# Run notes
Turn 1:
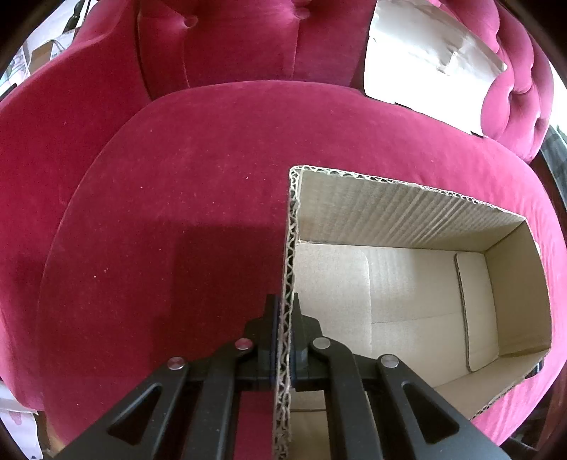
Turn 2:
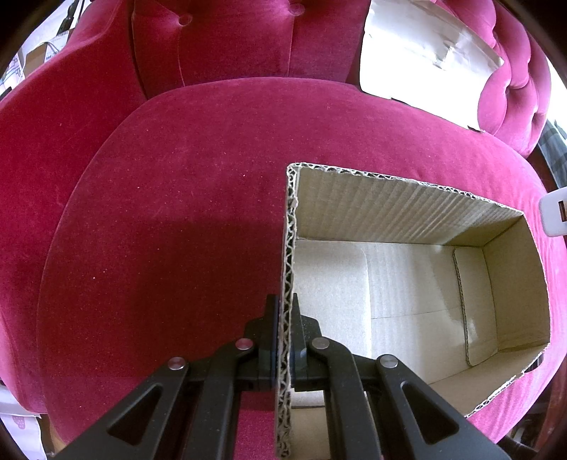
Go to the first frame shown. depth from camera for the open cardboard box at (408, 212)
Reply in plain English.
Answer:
Roughly 4.6 inches.
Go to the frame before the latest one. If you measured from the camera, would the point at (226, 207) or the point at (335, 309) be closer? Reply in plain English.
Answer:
The point at (335, 309) is closest.
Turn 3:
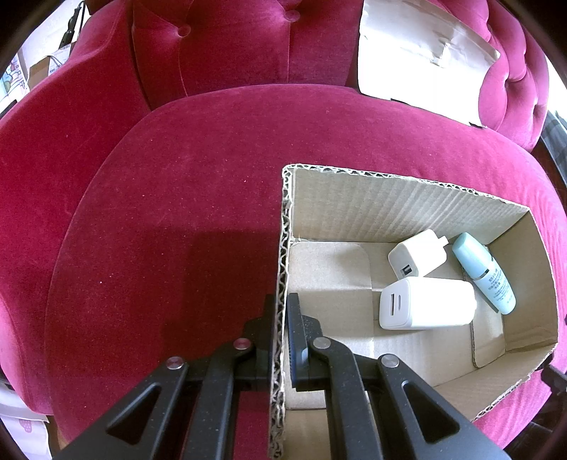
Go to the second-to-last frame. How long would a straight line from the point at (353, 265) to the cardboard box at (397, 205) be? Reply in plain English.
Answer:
Roughly 2.6 inches.
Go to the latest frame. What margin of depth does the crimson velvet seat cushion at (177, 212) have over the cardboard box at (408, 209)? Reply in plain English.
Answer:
Close to 1.9 inches.
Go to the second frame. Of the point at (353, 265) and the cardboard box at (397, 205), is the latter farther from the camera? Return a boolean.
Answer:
False
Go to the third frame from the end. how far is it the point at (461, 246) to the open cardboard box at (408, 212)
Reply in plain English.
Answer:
Somewhere around 3.1 inches.
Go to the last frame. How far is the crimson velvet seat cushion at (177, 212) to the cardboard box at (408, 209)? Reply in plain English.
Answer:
About 9.1 inches.
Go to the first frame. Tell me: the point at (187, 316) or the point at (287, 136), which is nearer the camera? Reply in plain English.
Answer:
Closer: the point at (187, 316)
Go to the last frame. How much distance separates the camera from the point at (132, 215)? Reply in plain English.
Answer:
That's 8.8 inches.
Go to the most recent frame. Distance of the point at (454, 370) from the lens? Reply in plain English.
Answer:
Roughly 6.0 inches.
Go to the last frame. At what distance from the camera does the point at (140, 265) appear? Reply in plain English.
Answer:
Looks like 7.6 inches.
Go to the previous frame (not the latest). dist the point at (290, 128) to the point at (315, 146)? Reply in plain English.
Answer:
roughly 1.9 inches
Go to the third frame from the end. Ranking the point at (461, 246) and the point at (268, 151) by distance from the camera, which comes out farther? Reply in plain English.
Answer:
I think the point at (268, 151).
